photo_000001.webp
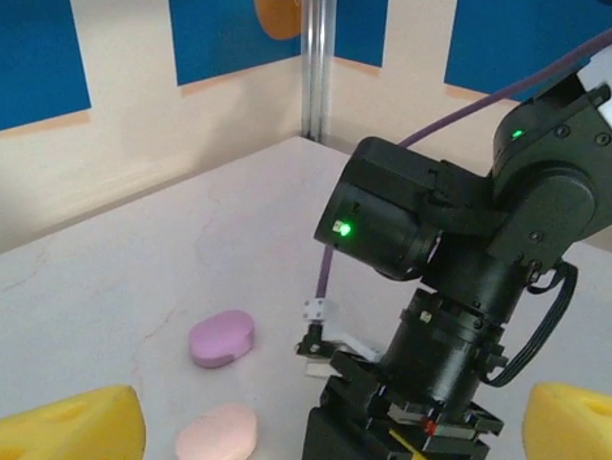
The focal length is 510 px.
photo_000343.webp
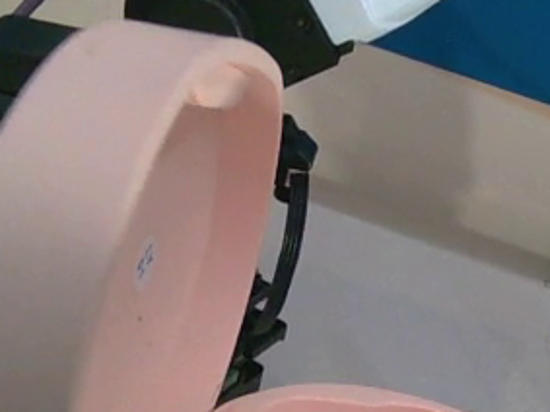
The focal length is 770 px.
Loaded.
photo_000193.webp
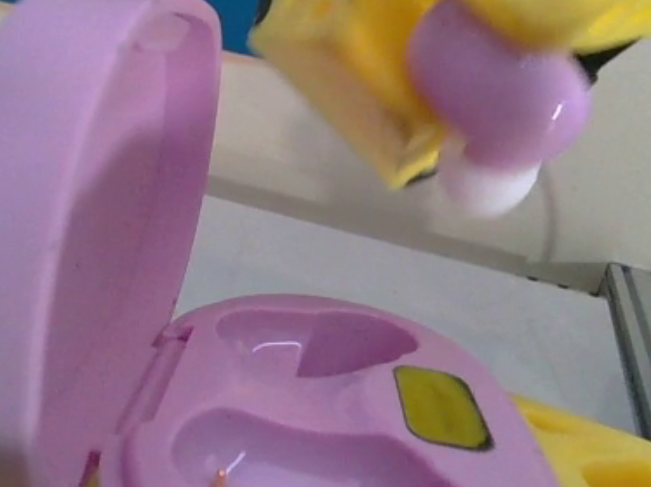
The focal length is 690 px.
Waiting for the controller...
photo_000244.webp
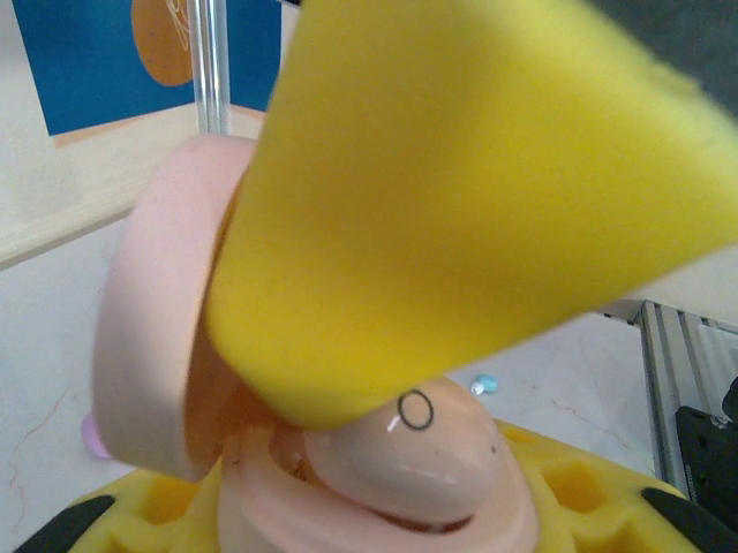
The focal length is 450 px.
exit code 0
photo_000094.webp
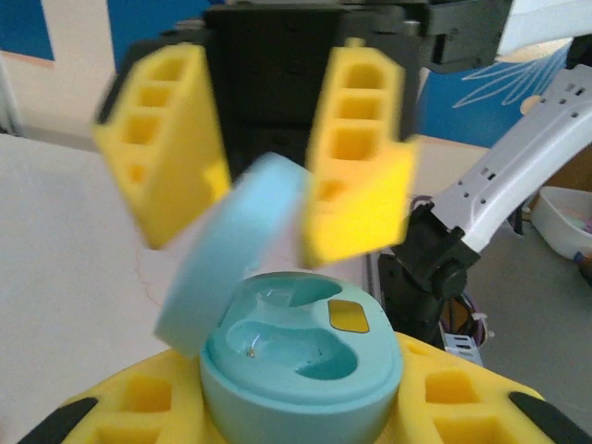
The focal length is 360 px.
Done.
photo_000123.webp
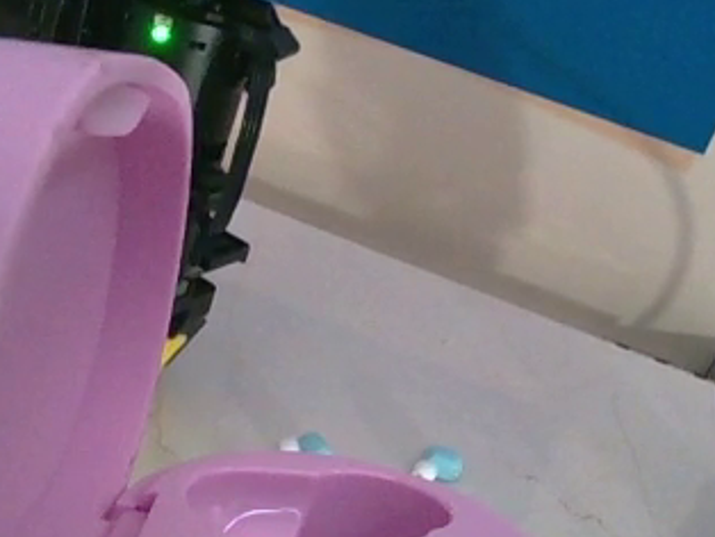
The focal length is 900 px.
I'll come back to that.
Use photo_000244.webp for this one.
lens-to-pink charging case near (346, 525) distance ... 50 millimetres
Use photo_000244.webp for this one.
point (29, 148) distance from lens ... 527 millimetres
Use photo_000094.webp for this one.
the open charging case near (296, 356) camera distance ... 72 millimetres
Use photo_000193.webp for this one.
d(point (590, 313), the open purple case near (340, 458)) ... 582 millimetres
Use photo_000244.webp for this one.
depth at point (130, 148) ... 659 millimetres
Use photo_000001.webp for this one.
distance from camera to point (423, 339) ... 286 millimetres
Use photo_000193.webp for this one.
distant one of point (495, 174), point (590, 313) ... point (590, 313)
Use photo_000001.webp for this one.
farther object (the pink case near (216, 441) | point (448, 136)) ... point (448, 136)
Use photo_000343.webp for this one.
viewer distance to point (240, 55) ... 78 millimetres
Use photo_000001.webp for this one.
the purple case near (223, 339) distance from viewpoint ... 439 millimetres
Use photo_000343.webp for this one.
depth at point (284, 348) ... 515 millimetres
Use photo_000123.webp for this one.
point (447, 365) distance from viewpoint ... 554 millimetres
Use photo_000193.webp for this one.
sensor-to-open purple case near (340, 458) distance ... 68 millimetres
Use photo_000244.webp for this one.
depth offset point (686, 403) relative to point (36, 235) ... -95 millimetres
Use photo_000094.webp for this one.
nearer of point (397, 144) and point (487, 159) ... point (397, 144)
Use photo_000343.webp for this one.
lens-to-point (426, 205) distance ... 726 millimetres
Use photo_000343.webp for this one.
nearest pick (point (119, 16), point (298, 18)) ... point (298, 18)
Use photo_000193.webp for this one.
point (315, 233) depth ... 651 millimetres
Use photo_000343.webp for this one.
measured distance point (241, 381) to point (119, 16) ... 498 millimetres
